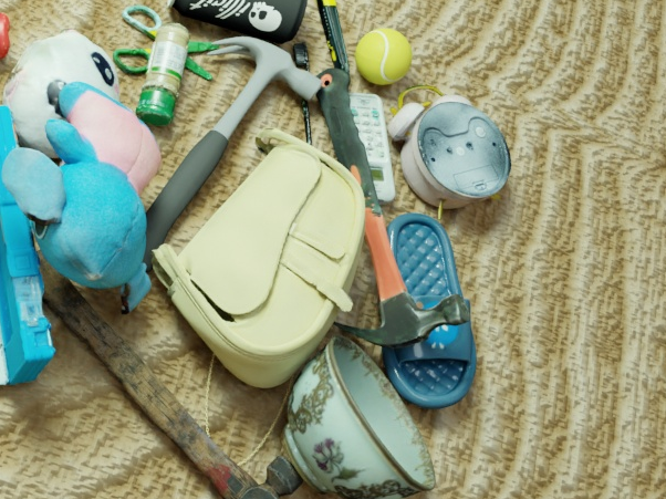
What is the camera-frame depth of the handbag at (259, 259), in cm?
99.1
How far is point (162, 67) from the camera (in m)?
1.07
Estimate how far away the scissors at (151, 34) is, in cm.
113.7
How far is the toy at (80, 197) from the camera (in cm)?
92.9
